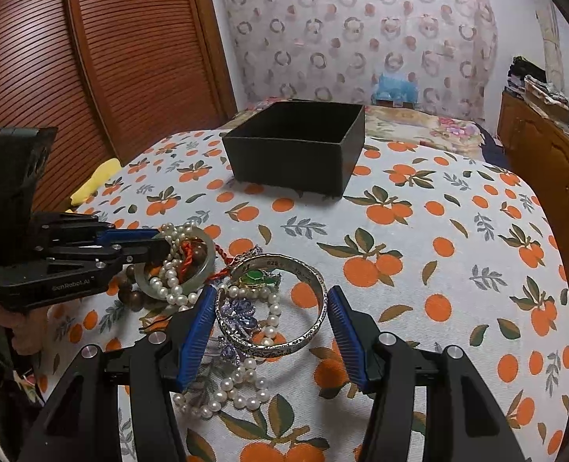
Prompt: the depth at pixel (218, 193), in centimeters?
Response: 26.5

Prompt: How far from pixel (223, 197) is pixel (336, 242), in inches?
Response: 5.3

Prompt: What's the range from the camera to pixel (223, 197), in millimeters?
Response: 256

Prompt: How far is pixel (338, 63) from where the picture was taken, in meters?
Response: 1.623

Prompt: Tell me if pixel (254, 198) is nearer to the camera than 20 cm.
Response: no

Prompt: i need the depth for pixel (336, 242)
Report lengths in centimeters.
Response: 18.9

